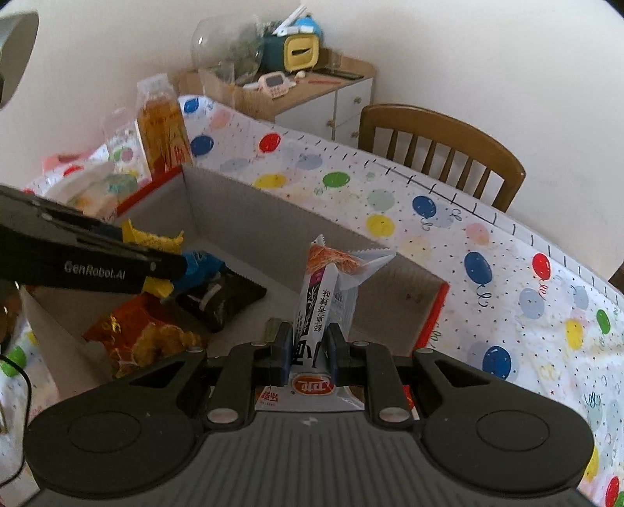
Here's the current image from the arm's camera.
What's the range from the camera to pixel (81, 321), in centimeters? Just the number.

21.3

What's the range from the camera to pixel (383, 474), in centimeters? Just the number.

3.9

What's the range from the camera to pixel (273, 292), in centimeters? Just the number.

29.2

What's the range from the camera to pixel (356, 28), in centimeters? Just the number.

80.1

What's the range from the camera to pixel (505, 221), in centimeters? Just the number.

38.5

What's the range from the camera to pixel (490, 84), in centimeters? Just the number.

68.8

